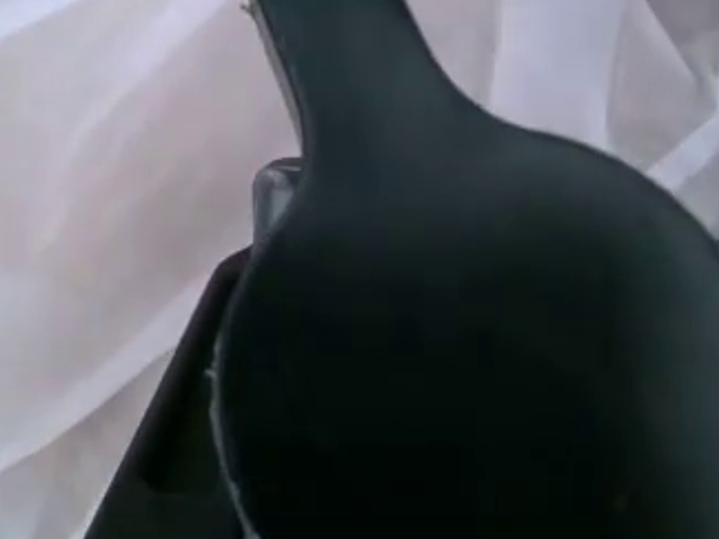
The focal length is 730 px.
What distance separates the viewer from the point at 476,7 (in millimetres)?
217

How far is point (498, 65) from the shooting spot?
214 mm

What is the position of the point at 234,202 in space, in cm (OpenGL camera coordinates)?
(-3.6, 1.9, -20.5)

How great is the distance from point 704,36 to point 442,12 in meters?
0.074

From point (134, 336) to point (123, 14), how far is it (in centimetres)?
8.4

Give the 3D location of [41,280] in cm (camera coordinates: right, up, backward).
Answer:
(-8.2, -0.3, -18.1)

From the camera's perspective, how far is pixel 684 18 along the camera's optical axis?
21.4cm

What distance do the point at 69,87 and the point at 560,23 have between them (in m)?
0.137

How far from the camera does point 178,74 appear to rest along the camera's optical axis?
0.178 metres

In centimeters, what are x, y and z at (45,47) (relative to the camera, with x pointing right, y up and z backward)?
(-6.6, 4.7, -15.0)

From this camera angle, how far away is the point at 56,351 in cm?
18.6

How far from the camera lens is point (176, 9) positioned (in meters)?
0.166

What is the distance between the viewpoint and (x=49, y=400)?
7.26 inches

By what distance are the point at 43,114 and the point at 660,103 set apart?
161mm

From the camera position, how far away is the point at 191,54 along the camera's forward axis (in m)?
0.177

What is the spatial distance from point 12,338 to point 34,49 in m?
0.073

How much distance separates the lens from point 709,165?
20.3 cm
